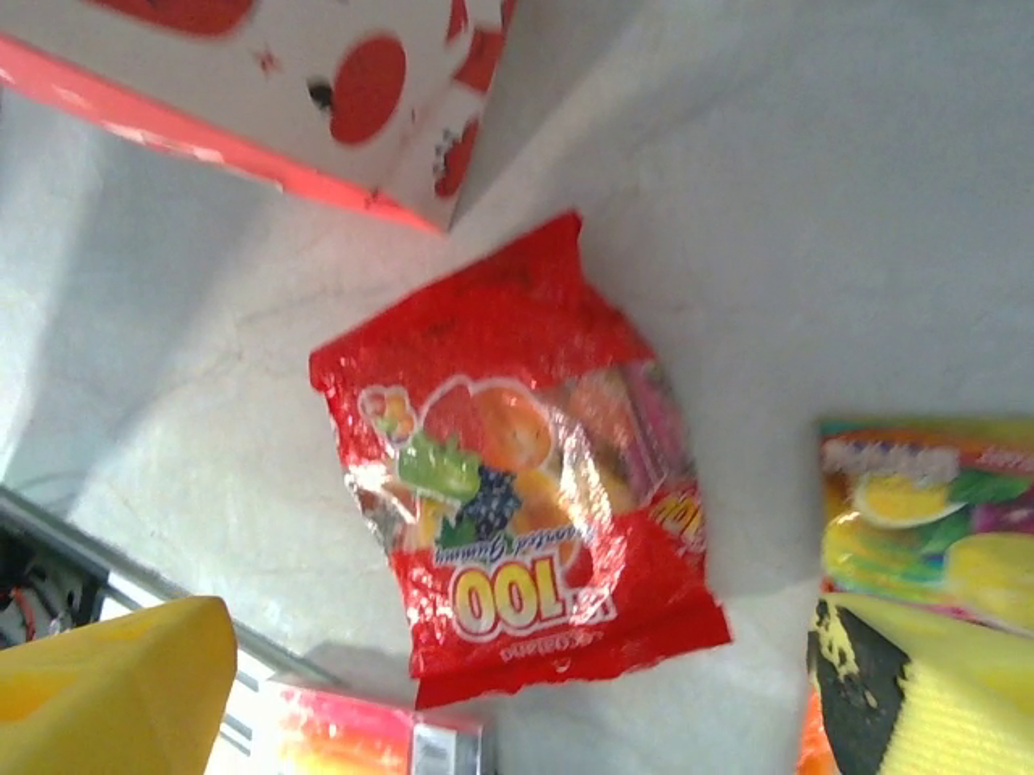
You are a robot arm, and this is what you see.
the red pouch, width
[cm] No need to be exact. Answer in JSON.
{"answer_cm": 14}
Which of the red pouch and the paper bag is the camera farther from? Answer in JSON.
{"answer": "red pouch"}
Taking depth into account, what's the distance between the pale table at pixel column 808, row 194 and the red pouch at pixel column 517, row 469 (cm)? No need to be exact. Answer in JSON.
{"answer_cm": 16}
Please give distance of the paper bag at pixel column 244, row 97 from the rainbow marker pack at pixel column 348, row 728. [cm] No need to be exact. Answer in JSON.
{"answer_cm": 29}
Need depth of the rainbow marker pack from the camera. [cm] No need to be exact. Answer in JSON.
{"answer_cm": 32}
